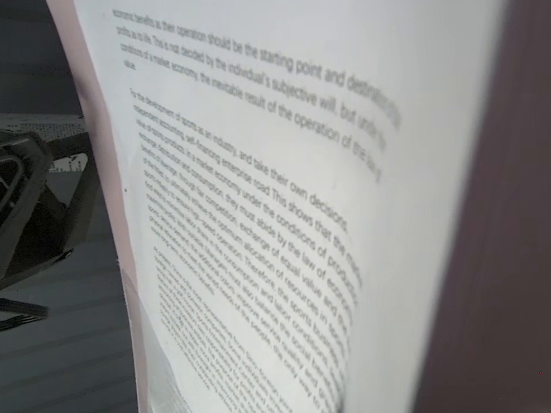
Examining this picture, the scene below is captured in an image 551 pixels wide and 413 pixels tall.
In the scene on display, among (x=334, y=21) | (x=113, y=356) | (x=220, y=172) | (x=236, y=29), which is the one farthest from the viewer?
(x=113, y=356)

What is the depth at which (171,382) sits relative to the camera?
22.4 cm

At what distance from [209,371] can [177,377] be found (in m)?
0.045

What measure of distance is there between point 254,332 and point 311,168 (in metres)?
0.073

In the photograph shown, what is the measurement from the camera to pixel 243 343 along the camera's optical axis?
147 millimetres

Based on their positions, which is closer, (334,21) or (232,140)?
(334,21)

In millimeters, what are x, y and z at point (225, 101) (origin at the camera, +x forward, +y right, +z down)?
(114, -13, -28)

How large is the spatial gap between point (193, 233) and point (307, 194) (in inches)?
3.20

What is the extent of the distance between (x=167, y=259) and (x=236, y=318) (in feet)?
0.192

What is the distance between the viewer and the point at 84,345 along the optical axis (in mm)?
689

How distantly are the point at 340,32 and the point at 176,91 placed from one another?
8.0 cm

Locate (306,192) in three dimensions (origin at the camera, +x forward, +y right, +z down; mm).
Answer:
(93, 8, -3)

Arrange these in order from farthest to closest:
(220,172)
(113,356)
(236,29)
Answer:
(113,356), (220,172), (236,29)

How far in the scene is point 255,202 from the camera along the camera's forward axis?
0.116 m

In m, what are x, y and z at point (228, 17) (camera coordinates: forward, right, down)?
(0.101, -0.011, -0.045)

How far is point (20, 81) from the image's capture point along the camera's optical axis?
52.3 centimetres

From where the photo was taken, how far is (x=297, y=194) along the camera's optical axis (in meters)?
0.097

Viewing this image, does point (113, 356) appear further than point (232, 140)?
Yes

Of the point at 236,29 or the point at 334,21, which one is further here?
the point at 236,29

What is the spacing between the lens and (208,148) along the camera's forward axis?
0.431 feet

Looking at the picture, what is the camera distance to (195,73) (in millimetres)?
123

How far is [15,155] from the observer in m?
0.199

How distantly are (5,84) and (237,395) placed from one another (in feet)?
1.673
